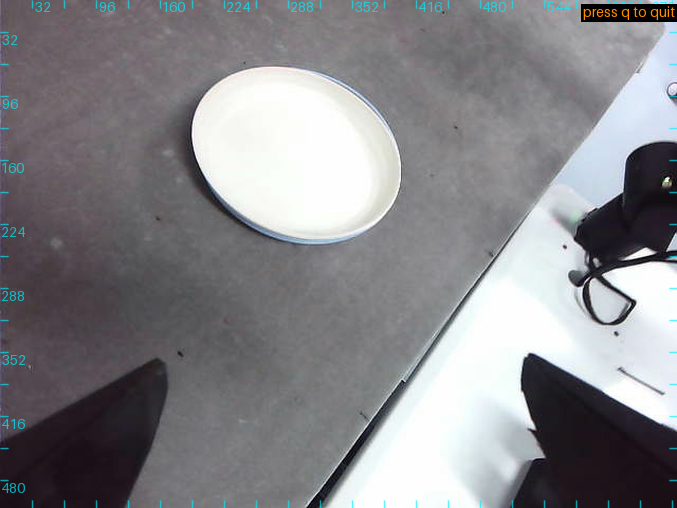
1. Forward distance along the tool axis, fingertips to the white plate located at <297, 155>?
In the pointing direction, the distance still to close between the jaws and the white plate located at <297, 155> is 15.1 inches.
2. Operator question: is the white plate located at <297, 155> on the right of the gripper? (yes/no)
no
